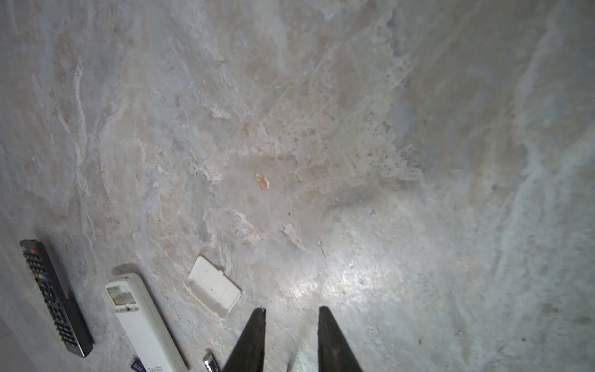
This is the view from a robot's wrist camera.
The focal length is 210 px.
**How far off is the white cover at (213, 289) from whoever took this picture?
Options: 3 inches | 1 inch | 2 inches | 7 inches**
7 inches

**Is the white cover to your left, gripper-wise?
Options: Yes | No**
Yes

